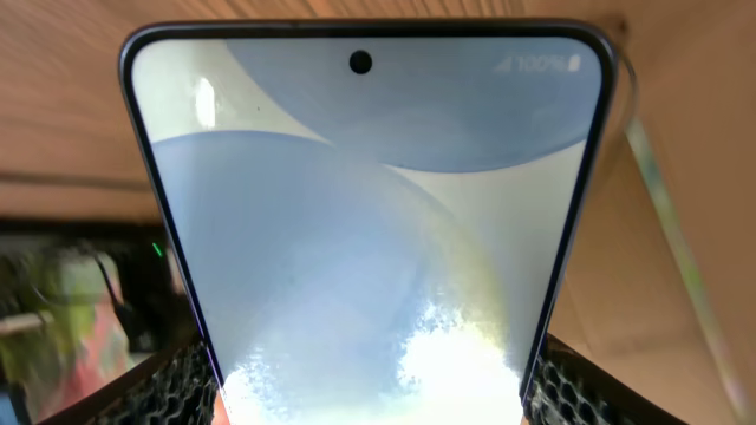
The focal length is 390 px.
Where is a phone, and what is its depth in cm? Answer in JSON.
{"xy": [369, 149], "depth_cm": 6.3}
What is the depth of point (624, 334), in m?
0.807
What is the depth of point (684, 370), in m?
0.773
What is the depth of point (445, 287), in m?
0.076
